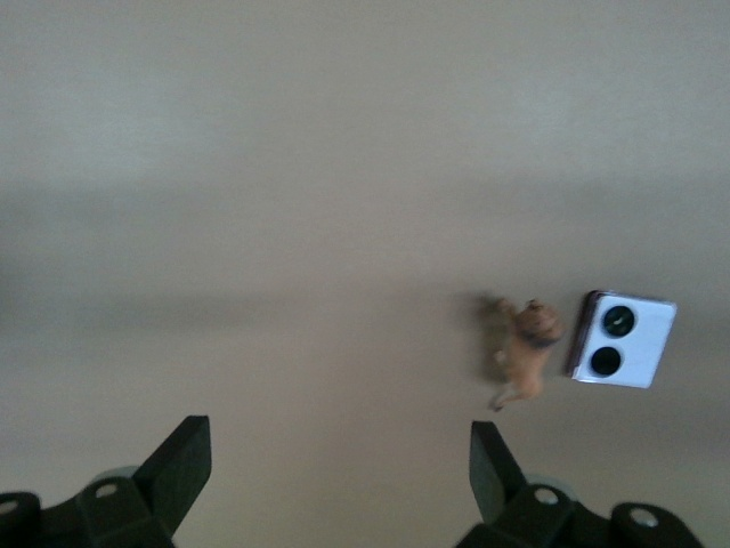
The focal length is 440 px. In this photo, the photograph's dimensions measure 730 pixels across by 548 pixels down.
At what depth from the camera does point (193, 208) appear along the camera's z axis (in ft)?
1.217

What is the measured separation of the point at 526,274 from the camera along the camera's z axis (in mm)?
394

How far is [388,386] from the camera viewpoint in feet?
1.378

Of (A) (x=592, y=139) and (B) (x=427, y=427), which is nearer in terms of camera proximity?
(A) (x=592, y=139)

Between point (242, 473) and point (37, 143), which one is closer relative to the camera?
point (37, 143)

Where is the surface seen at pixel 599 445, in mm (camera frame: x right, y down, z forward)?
(233, 168, 443)

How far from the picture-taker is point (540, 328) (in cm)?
32.9

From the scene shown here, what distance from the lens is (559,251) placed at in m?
0.390

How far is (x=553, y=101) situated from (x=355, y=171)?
6.73 inches

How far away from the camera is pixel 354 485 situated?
1.471 feet

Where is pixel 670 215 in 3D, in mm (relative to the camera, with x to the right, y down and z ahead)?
(264, -56, 383)

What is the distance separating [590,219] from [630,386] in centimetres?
17.2

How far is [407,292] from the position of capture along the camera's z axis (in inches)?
15.59

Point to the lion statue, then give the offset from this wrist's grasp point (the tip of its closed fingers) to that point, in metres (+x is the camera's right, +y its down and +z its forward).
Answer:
(527, 352), offset (0.137, -0.004, 0.187)

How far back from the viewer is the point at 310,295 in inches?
15.51

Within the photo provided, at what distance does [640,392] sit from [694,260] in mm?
134

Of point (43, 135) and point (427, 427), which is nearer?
point (43, 135)

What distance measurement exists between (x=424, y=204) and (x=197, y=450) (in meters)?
0.282
